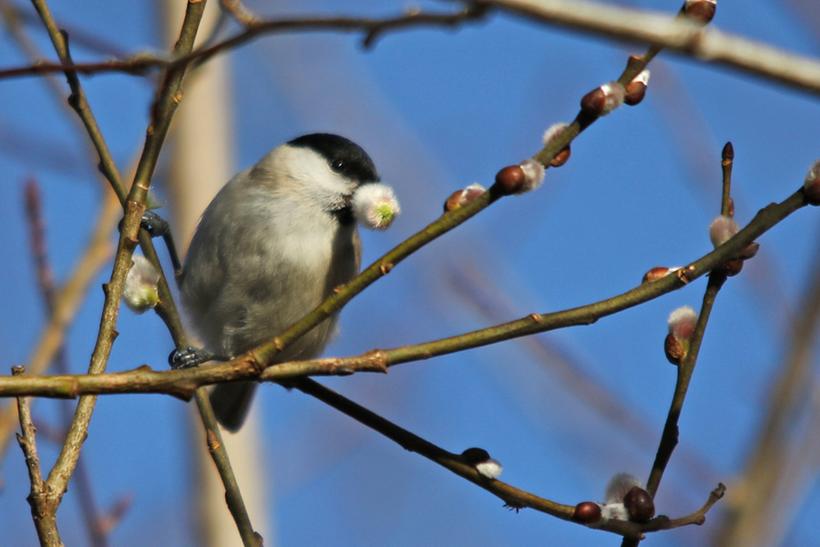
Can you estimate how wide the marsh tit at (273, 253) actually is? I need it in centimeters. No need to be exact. 5 cm
